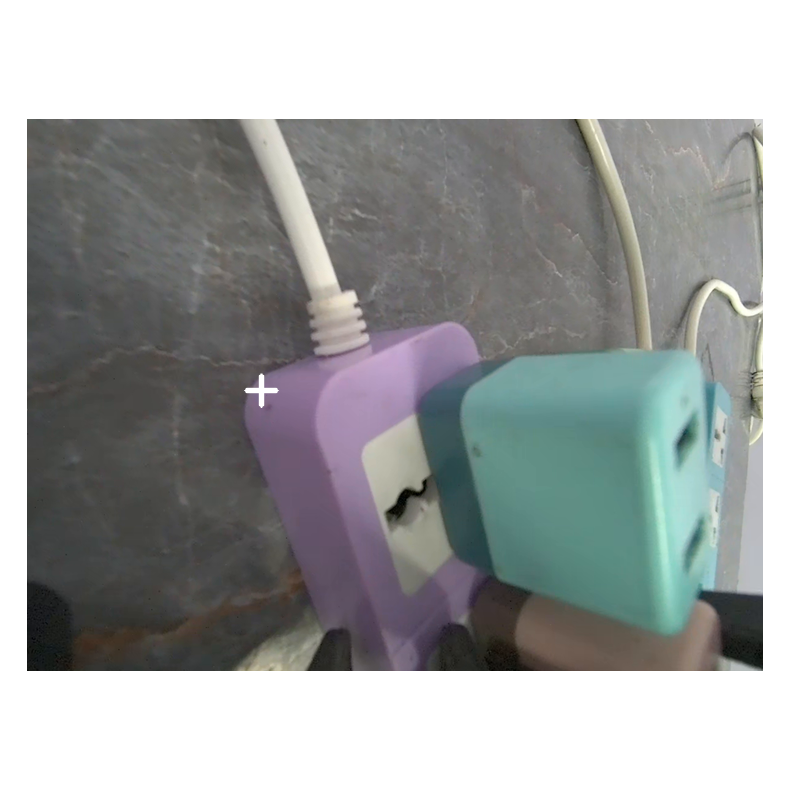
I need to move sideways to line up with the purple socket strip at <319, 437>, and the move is 1.1cm left.
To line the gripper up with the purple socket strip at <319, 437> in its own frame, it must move 5.1cm up.
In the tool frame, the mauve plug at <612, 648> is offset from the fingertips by 4.4cm right, 1.5cm up and 0.9cm back.
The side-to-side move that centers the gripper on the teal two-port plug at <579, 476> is 3.1cm right.
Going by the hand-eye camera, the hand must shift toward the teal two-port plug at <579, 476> up.
